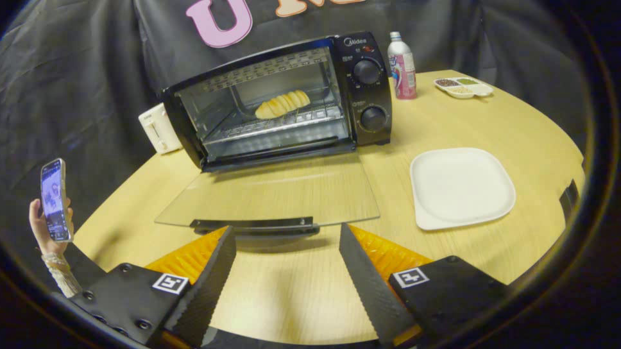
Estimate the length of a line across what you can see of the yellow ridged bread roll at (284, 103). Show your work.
Physical size ≈ 10.4 cm
Edges: (255, 115), (307, 95)
Size in the image = √((307 − 255)² + (115 − 95)²) = 56 px
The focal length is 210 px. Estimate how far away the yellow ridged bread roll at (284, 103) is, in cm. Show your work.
Distance from the camera = focal length × physical size / size in the image = 210 × 10.4 / 56 = 39.0 cm
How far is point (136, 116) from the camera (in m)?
0.79
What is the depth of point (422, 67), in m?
0.63
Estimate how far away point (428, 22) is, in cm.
51.0
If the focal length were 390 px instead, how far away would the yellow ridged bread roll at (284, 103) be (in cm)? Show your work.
Distance from the camera = focal length × physical size / size in the image = 390 × 10.4 / 56 = 72.4 cm
